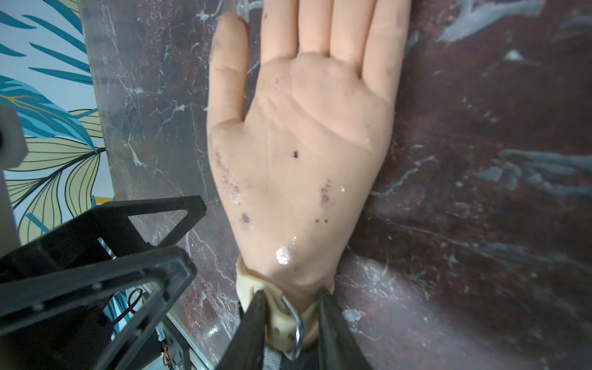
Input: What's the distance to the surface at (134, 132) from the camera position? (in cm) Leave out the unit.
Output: 33.2
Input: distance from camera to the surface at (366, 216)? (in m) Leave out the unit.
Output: 0.110
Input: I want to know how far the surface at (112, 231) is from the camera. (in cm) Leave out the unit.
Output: 16.6
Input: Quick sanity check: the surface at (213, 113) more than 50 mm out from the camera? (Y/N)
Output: Y.
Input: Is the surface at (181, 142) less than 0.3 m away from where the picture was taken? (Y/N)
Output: Y.
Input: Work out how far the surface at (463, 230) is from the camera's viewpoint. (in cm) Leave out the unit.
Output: 8.4
